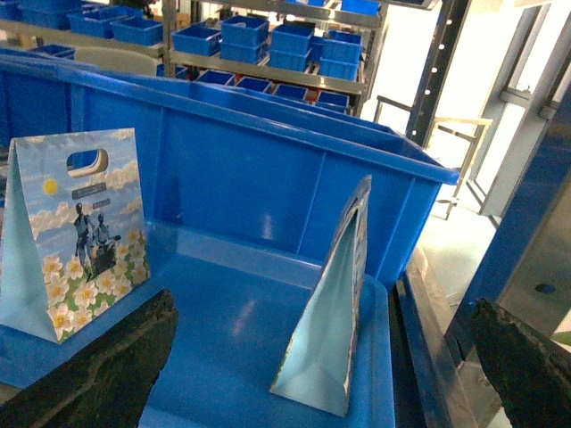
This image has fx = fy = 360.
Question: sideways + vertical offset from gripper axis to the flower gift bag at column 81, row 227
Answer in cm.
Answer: The sideways and vertical offset from the gripper's axis to the flower gift bag at column 81, row 227 is 18.2 cm to the left and 8.0 cm down.

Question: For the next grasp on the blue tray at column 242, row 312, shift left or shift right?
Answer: Going by the photo, left.

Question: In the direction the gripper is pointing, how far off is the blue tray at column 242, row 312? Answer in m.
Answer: 0.186 m ahead.

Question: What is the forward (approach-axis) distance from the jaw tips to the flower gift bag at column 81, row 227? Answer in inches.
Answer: Estimated 6.6 in.

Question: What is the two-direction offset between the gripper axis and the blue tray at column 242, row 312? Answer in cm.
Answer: To center the blue tray at column 242, row 312 on the tool axis, the gripper moves 6.1 cm to the left and 18.9 cm down.

